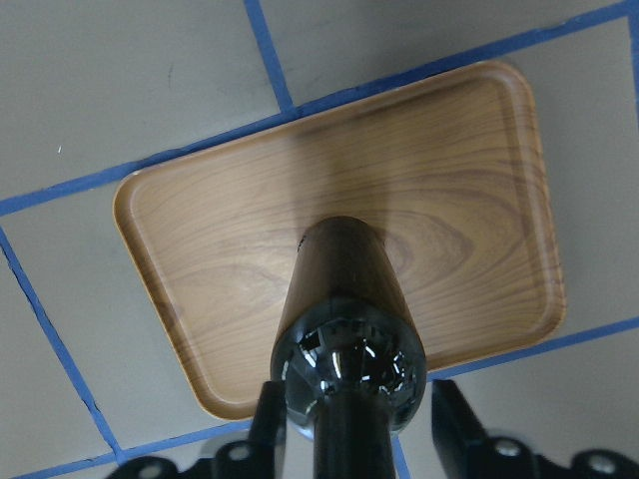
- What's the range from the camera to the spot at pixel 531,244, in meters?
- ~0.354 m
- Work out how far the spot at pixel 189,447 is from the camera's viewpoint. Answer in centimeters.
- ~41.6 cm
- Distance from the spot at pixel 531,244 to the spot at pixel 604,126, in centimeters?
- ~9.8 cm
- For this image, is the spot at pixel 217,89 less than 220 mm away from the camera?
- No
